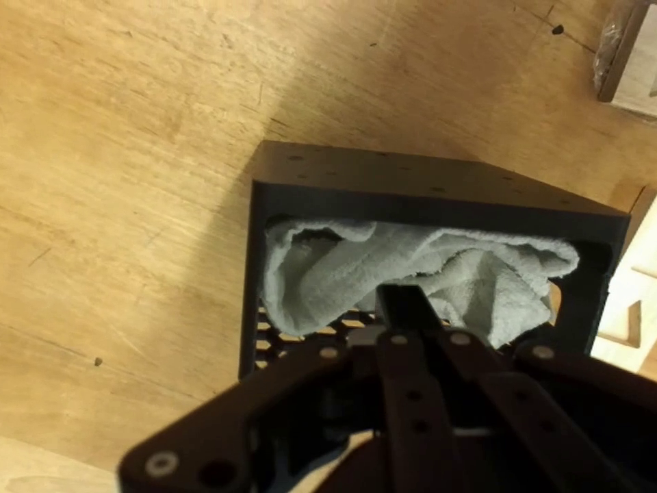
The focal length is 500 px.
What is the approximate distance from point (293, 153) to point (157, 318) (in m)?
0.149

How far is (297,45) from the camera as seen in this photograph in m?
0.275

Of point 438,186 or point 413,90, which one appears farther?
point 413,90

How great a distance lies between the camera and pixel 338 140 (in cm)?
29.3

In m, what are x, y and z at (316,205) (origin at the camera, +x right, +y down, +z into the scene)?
(-0.004, -0.013, 0.162)

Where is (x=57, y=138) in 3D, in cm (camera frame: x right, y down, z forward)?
(-15.1, -6.0, 27.6)

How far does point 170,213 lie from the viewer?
295 mm

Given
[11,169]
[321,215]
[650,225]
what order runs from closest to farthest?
[321,215] → [11,169] → [650,225]

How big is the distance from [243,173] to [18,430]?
230 mm

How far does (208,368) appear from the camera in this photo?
1.076 ft

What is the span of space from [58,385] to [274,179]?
248 millimetres

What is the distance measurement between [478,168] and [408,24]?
8.8cm

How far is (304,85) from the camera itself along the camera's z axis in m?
0.282

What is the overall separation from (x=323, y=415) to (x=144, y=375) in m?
0.240

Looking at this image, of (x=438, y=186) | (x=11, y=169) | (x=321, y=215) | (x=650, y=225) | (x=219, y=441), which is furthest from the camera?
(x=650, y=225)

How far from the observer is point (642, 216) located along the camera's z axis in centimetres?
31.6

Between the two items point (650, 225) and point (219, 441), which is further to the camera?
point (650, 225)

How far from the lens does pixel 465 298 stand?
216 millimetres

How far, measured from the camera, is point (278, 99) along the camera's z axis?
0.283 meters

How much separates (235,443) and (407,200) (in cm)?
10.1

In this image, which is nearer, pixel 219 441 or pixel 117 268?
pixel 219 441

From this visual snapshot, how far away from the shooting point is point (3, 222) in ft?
0.941

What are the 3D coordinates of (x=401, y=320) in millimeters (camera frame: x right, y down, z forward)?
(20, 21, 142)
